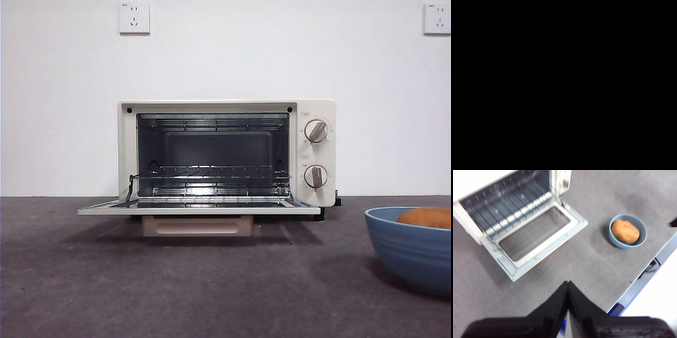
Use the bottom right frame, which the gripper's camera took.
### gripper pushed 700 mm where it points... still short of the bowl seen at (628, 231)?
no

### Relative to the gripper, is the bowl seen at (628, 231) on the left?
no

